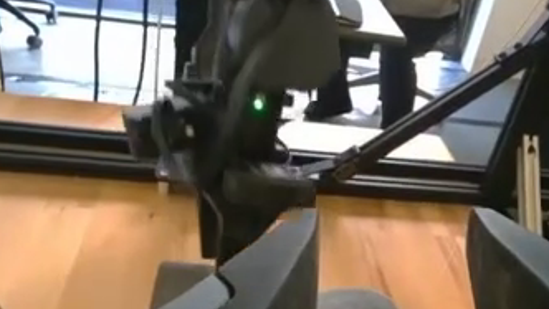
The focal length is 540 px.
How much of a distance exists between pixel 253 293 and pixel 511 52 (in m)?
0.60

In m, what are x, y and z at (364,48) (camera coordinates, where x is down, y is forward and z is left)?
(-0.210, 1.043, -0.180)

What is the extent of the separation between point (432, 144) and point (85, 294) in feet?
1.69

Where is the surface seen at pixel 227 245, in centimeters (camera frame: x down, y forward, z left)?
(6.2, 37.6, 3.1)

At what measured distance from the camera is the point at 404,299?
1.726 feet

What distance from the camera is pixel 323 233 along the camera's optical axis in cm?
59.8

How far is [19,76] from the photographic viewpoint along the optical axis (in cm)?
250.0

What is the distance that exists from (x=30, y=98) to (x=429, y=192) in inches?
21.34

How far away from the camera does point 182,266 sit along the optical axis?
0.44m

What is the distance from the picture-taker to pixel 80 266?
51.2cm

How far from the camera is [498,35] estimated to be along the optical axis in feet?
8.69

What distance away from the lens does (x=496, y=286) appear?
3.00 inches

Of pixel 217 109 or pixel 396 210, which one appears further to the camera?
pixel 396 210

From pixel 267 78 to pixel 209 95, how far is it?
0.05 metres

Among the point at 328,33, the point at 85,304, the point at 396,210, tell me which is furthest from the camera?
the point at 396,210

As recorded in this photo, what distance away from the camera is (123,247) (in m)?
0.54

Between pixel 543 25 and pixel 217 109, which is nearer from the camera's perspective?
pixel 217 109

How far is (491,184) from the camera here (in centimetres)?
67.1

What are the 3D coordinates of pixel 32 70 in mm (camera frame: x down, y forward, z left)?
(-391, 2581, 1105)

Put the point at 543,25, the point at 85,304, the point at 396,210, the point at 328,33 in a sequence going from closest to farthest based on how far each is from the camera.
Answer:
the point at 328,33 < the point at 85,304 < the point at 543,25 < the point at 396,210

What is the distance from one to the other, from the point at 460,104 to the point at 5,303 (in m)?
0.49

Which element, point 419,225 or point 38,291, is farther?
point 419,225

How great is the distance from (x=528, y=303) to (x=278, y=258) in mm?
35
